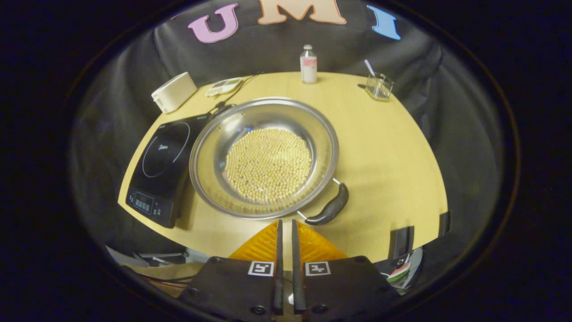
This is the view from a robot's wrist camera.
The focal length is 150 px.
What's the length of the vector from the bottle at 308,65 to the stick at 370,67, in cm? It's about 24.0 cm.
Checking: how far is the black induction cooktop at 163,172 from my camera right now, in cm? Looks like 24.7 cm.
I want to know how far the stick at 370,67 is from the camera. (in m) I'd say 0.349 m.
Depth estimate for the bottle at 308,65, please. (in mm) Maybe 393 mm.
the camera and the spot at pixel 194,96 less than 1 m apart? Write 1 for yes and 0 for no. 1
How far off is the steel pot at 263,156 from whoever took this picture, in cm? Roughly 32.0 cm from the viewpoint.
